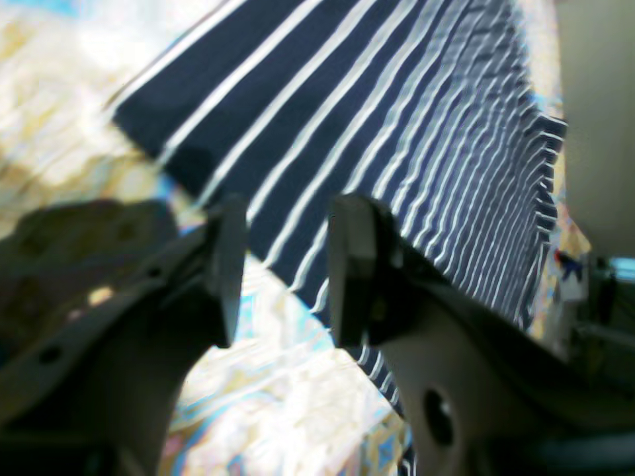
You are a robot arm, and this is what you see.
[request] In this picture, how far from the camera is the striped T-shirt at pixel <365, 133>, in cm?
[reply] 26.9 cm
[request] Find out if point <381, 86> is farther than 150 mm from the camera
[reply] yes
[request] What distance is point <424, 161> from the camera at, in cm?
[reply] 34.4 cm
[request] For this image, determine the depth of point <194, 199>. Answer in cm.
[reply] 16.8 cm
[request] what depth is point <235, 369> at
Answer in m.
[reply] 0.194 m
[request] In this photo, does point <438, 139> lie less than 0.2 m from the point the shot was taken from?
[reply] no
